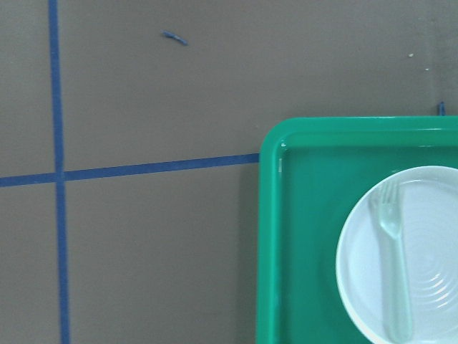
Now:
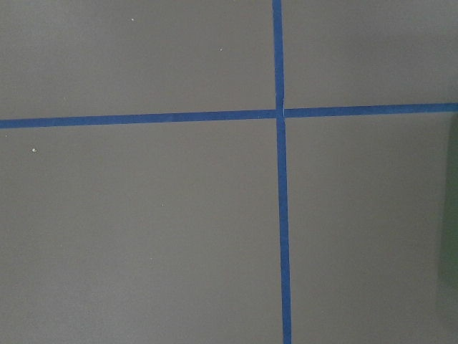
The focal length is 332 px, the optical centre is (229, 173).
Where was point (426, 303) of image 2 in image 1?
out of view
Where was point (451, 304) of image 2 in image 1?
out of view
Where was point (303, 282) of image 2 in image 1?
out of view
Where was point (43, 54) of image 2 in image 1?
out of view
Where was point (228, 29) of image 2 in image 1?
out of view
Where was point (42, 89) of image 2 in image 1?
out of view
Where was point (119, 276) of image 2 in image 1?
out of view
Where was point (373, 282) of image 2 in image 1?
out of view
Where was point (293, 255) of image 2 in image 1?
out of view
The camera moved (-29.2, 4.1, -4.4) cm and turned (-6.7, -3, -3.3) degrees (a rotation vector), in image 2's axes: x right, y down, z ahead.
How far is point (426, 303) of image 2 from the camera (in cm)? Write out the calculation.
In image 1: out of view, so can't triangulate
Estimated depth ≈ 37.5 cm
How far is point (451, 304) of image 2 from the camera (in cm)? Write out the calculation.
In image 1: out of view, so can't triangulate
Estimated depth ≈ 37.4 cm
